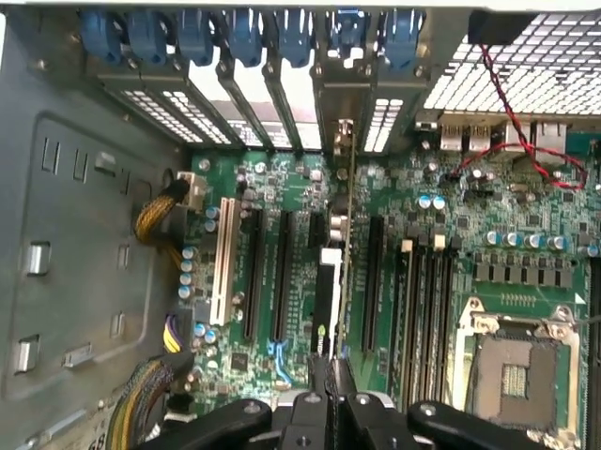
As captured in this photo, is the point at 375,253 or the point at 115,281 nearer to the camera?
the point at 115,281

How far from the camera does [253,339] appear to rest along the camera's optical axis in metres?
0.255

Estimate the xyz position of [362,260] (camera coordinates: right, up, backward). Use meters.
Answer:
(0.043, -0.021, -0.252)

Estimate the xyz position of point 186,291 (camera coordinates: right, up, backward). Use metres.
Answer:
(-0.078, -0.043, -0.254)

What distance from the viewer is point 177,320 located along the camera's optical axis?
0.787 feet

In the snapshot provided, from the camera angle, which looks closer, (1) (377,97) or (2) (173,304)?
(1) (377,97)

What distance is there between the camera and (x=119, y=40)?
0.507 feet

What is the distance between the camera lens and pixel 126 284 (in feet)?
0.697

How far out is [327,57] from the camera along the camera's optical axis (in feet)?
0.494

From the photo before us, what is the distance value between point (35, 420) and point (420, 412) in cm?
15.6

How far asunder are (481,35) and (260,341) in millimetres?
214

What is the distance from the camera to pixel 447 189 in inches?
9.84

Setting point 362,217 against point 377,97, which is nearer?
point 377,97

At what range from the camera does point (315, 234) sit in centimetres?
25.5

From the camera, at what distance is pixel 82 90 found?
164 millimetres

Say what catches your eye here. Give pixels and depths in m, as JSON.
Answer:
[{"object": "motherboard", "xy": [451, 272], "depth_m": 0.242}]

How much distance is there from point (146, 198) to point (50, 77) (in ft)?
0.300

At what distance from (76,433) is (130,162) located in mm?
142
